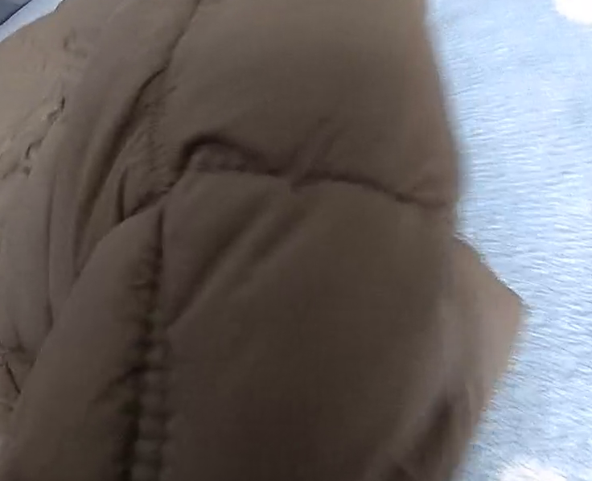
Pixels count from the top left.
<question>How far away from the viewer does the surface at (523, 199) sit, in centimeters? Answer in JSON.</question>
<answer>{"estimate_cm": 16.0}</answer>
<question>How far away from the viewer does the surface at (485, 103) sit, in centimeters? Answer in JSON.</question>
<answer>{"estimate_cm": 18.5}</answer>
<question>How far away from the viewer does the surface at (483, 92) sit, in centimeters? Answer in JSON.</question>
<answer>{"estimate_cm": 18.8}</answer>
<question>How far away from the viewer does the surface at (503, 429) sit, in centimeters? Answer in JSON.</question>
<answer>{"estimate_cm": 12.8}</answer>
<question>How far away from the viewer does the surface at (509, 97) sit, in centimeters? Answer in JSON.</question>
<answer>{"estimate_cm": 18.1}</answer>
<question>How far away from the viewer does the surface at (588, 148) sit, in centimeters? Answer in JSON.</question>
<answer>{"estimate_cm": 15.6}</answer>
